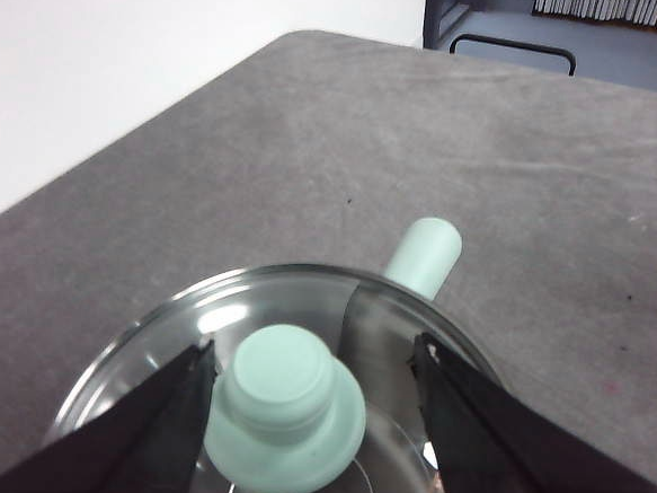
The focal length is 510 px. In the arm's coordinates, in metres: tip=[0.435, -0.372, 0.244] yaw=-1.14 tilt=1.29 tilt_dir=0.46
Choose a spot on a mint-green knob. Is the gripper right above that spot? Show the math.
Mint-green knob: at (284, 403)
Spot straight below the gripper: (329, 421)
Offset right in the picture ≈ -0.011 m
Offset up in the picture ≈ 0.001 m
Picture right, in the arm's axes = (cos(yaw), sin(yaw)) = (cos(-1.14), sin(-1.14)) = (0.418, -0.909)
Picture up, in the arm's axes = (-sin(yaw), cos(yaw)) = (0.909, 0.418)
Move = offset right × picture right + offset up × picture up = -0.011 × (0.418, -0.909) + 0.001 × (0.909, 0.418) = (-0.004, 0.010) m
Target = tip + move = (0.435, -0.372) + (-0.004, 0.010) = (0.431, -0.362) m
Length of the move = √((-0.004)² + 0.010²) = 0.011 m
Lined up (within 0.02 m)? 0.011 < 0.02, so yes
